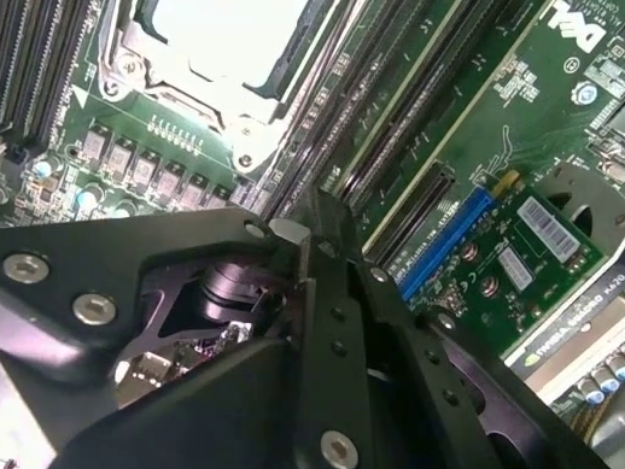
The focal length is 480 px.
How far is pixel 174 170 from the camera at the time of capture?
18.7 centimetres

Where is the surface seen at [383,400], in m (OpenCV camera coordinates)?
(0.013, 0.031, 0.090)

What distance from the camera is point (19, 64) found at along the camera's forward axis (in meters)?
0.17

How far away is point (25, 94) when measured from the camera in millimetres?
173

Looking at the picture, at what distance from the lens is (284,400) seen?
0.244 feet

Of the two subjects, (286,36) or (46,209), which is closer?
(286,36)

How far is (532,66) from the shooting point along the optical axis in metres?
0.17

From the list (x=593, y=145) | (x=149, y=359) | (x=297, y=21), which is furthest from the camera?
(x=149, y=359)

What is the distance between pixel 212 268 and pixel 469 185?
11.9 cm

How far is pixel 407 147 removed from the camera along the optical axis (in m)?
0.18

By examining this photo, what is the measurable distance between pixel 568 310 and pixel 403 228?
3.01 inches

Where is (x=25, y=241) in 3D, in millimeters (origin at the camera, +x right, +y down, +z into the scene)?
(-47, 1, 76)

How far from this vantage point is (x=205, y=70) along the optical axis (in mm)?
166

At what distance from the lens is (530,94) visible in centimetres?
17.4

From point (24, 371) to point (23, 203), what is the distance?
0.518 ft

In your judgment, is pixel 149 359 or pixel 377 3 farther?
pixel 149 359

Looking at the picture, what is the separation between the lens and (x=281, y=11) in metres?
0.16

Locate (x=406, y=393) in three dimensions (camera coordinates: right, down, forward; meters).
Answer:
(0.018, 0.030, 0.091)

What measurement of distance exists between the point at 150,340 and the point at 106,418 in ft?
0.12

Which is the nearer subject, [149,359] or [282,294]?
[282,294]

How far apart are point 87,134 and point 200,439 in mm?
155

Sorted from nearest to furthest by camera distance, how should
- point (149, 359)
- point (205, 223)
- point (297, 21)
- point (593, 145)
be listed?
point (205, 223)
point (297, 21)
point (593, 145)
point (149, 359)

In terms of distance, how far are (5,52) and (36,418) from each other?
15.7cm
